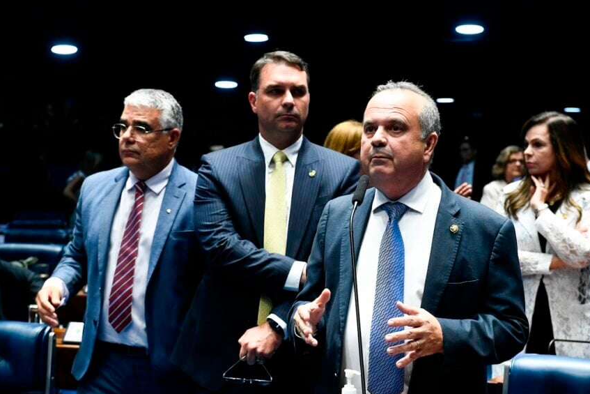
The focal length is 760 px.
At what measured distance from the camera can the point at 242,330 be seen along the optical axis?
2481mm

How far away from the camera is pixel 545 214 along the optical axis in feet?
9.78

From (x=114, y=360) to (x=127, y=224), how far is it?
1.62ft

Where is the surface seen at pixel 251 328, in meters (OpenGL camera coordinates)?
(-0.14, -0.41, -2.37)

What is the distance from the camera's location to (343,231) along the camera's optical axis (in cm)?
195

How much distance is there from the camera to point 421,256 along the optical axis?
6.08 feet

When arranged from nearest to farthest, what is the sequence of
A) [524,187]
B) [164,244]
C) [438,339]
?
[438,339], [164,244], [524,187]

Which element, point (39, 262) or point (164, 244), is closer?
point (164, 244)

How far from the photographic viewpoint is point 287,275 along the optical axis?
2333 mm

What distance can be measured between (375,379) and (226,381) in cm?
80

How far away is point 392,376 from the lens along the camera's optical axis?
1.80m

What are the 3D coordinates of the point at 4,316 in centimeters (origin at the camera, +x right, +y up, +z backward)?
(-169, -69, -438)

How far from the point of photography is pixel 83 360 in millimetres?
2700

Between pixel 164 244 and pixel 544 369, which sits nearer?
pixel 544 369

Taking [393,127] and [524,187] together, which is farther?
[524,187]

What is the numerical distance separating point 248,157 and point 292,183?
176 mm

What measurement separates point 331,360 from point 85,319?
1.26m

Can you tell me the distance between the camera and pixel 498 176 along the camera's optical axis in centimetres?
677

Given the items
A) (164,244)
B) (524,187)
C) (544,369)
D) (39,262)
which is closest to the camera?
(544,369)

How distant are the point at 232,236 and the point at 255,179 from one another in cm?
22

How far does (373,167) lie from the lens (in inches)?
74.6

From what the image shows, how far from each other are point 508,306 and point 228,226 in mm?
1015

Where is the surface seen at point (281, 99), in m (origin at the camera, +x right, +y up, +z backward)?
(-0.04, 0.33, -2.56)
